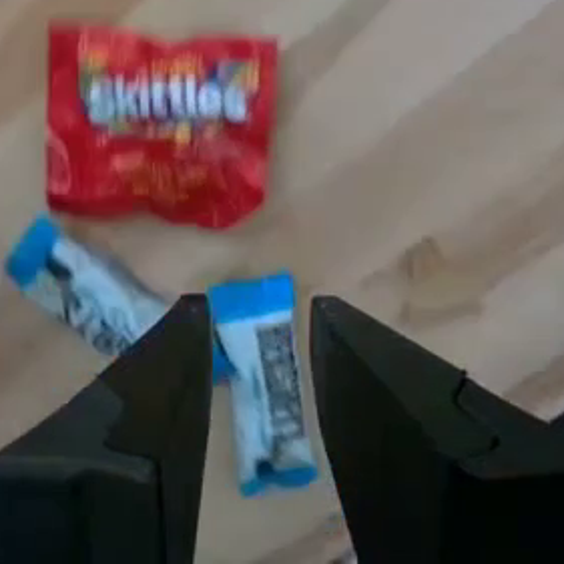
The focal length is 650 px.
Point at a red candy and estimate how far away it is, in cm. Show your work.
Position in the image: (155, 123)
Endpoints: (46, 118), (272, 135)
Size in pixels = √((272 - 46)² + (135 - 118)²) = 227 px
Physical size ≈ 8.2 cm
Distance = focal length · physical size / size in pixels = 650 · 8.2 / 227 = 23.5 cm
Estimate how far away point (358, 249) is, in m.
0.253
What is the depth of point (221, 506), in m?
0.283
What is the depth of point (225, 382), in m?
0.267
